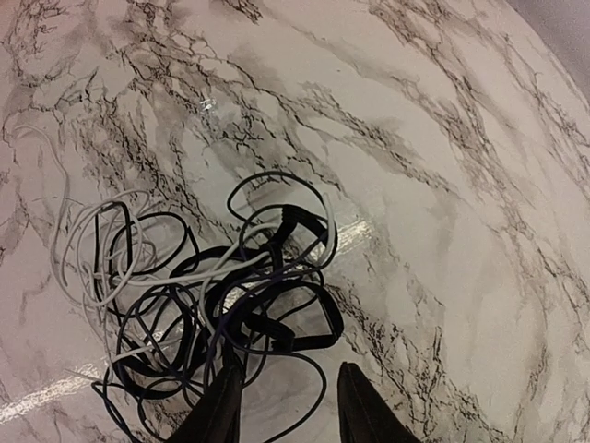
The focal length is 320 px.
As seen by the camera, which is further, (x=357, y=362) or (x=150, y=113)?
(x=150, y=113)

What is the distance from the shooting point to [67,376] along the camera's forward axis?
5.87 inches

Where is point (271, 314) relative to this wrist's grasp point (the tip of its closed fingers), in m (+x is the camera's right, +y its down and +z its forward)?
(-0.010, 0.000, 0.075)

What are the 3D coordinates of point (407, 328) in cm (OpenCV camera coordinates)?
(7.0, 6.4, 17.0)

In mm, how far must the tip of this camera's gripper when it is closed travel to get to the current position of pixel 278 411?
82

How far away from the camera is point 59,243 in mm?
169

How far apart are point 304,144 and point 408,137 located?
0.07 m

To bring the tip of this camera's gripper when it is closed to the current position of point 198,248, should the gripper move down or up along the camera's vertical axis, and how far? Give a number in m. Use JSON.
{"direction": "up", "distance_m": 0.035}

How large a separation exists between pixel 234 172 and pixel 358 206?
7.6 cm

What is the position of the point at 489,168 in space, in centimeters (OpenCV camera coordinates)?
(14.8, -3.7, 19.9)

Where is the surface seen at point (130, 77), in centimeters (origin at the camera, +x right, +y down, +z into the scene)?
(-11.7, -10.5, 20.1)

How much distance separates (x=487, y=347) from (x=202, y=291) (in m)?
0.18

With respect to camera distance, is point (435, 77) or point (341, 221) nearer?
point (341, 221)

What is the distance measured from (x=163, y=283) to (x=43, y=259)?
9.2 centimetres

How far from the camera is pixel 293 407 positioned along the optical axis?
156 mm

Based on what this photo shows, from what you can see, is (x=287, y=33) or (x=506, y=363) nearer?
(x=506, y=363)

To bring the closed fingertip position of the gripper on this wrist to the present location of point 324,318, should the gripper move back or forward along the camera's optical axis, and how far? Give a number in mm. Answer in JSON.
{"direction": "forward", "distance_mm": 75}

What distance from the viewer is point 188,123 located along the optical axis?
0.634 feet

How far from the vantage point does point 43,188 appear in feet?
0.58

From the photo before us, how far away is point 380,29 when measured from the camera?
0.23 m

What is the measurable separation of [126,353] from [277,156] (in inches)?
5.74

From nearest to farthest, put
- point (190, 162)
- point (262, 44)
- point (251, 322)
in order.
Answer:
1. point (251, 322)
2. point (190, 162)
3. point (262, 44)

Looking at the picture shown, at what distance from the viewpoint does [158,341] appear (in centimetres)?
16.0

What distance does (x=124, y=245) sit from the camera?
172 millimetres

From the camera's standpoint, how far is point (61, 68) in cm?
20.2

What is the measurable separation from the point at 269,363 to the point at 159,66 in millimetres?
213

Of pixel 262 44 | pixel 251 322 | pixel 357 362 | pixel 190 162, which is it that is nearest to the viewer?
pixel 251 322
